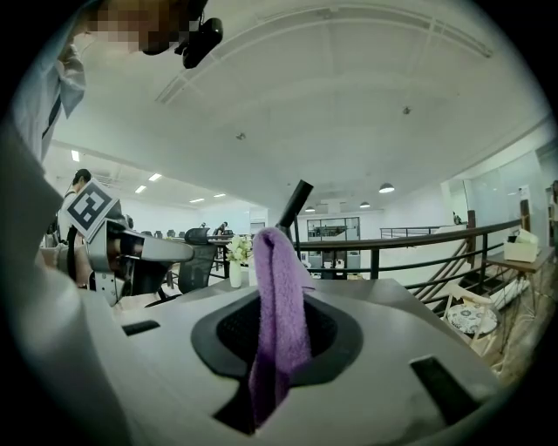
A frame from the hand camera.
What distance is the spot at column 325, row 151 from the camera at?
3.38 m
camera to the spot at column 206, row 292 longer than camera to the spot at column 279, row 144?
no
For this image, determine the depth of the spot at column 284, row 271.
0.08 m
